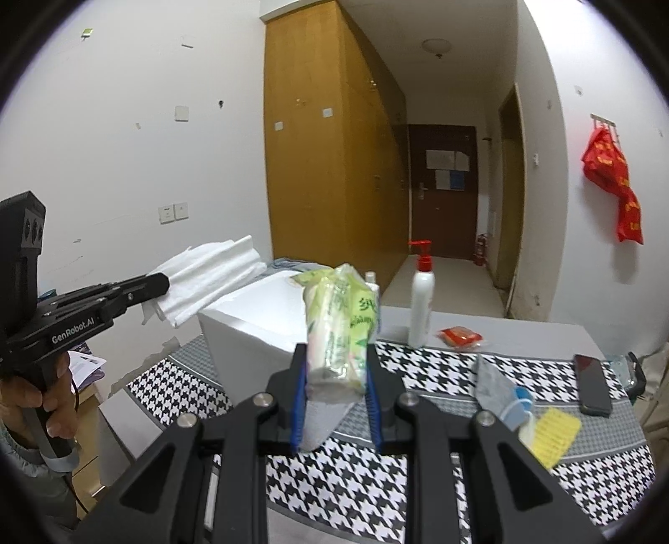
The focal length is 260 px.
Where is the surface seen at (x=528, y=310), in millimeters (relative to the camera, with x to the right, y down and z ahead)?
(1369, 183, 1432)

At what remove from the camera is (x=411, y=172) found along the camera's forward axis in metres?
3.506

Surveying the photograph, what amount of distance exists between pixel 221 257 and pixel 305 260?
153.8cm

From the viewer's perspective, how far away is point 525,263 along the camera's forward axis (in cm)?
157.2

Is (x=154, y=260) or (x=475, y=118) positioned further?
(x=475, y=118)

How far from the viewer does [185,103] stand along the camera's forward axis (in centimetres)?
91.5

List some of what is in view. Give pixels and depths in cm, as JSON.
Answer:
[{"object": "red-topped pump bottle", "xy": [420, 301], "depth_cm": 42.9}, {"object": "grey cloth", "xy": [491, 383], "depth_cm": 32.7}, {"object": "foam box", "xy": [251, 331], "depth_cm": 24.1}, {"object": "green-and-white tissue pack", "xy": [341, 327], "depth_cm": 11.9}, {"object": "red packet", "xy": [460, 336], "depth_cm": 44.8}, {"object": "tissue paper", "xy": [209, 276], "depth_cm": 21.4}]

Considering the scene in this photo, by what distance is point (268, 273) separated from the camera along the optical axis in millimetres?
1644

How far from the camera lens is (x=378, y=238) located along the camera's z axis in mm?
2216

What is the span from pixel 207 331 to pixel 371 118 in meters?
2.071

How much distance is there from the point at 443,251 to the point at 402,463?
12.798ft

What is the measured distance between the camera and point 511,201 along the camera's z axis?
2128 millimetres

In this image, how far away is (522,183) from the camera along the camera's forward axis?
1.770 m

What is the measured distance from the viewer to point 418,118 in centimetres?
313.1

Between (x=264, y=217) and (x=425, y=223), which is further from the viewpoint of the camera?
(x=425, y=223)

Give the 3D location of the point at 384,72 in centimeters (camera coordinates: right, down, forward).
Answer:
(54.1, -229.9, 203.1)

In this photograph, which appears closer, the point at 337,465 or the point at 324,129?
the point at 337,465

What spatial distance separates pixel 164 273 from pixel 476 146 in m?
4.048
